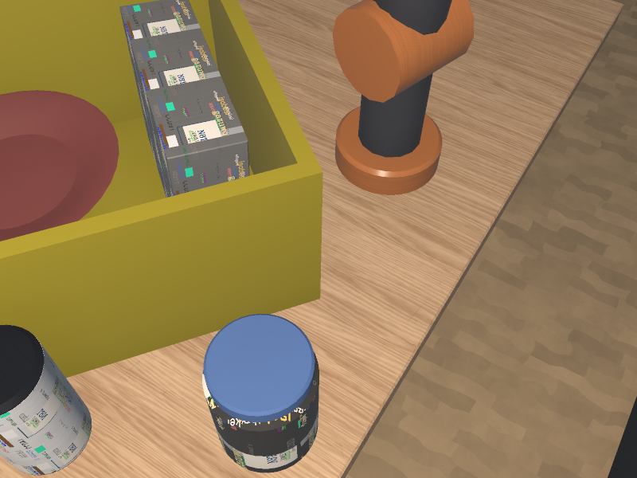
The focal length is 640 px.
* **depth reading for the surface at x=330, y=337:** 56 cm
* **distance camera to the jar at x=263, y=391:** 41 cm
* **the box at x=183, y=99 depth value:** 50 cm
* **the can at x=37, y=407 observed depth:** 42 cm
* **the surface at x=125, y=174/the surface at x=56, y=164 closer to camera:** the surface at x=56, y=164
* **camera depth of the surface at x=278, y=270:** 52 cm
